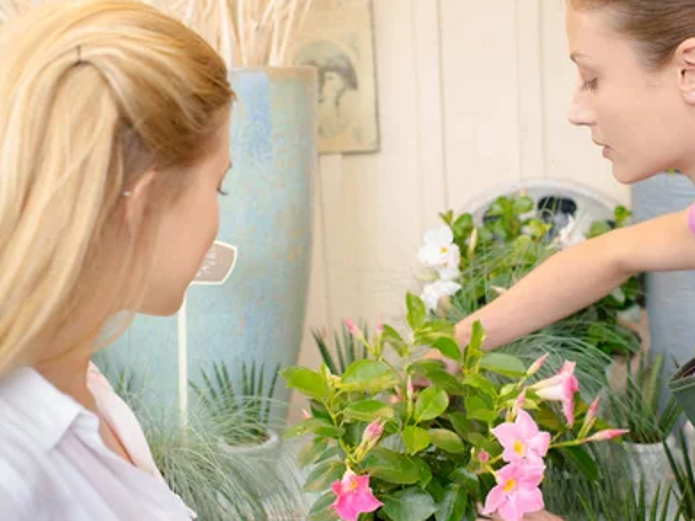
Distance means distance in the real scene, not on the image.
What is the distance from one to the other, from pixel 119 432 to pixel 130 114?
1.24 ft

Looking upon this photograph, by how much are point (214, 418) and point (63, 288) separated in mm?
866

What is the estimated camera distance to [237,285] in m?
1.98

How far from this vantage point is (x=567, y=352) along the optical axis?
6.03 ft

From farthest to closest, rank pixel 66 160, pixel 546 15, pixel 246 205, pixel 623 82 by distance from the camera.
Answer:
1. pixel 546 15
2. pixel 246 205
3. pixel 623 82
4. pixel 66 160

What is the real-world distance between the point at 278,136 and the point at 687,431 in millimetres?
872

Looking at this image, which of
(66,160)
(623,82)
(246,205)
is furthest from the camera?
(246,205)

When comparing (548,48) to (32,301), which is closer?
(32,301)

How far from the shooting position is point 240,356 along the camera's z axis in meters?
2.00

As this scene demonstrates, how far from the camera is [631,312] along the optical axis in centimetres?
220

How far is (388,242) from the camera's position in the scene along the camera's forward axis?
2.64 meters

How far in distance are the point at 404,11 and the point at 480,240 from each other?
1.99 ft

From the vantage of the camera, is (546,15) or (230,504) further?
(546,15)

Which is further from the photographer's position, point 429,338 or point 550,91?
point 550,91

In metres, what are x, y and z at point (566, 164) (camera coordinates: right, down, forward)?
(0.51, -0.22, 2.53)

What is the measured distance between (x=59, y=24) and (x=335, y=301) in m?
1.90

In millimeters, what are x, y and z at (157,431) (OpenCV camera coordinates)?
(-259, 233, 1509)

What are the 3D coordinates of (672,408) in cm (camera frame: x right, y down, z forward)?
(49, 22, 160)

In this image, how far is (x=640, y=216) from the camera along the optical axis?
7.01 ft

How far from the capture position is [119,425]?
42.1 inches

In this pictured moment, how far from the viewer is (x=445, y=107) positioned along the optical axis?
8.38 ft

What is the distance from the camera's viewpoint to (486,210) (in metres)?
2.49

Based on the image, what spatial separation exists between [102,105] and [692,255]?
3.33 ft
